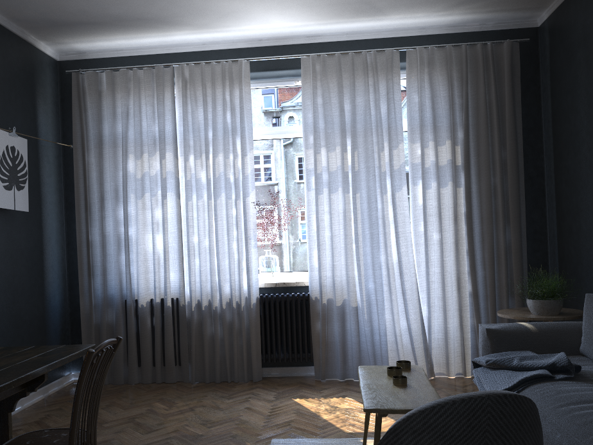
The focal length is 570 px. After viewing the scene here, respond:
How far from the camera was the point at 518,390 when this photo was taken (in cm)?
297

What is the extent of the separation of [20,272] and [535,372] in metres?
3.74

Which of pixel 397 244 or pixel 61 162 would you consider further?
pixel 61 162

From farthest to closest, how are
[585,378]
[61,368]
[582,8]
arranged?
[61,368], [582,8], [585,378]

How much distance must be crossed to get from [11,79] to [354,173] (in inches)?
112

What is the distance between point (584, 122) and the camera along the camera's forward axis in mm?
4142

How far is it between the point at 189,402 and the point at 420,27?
12.0ft

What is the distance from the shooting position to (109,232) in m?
5.03

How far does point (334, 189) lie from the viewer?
4840 millimetres

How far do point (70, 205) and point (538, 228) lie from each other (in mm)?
4173

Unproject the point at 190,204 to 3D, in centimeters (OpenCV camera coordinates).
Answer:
(-91, -15, 492)

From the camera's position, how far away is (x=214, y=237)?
4900mm

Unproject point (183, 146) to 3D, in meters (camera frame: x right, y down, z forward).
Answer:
(-0.97, -0.65, 4.93)

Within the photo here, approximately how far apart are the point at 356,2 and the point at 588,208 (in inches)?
90.5

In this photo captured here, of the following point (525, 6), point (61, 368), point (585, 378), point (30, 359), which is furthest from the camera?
point (61, 368)

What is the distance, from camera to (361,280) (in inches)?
188

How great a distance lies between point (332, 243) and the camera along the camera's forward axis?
15.8 feet

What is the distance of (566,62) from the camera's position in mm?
4431

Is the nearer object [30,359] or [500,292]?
[30,359]

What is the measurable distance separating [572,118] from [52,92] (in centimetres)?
437

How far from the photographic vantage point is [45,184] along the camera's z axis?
490cm

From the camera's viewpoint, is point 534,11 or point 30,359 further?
point 534,11

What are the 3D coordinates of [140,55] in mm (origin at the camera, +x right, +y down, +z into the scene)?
(-1416, -1517, 5207)
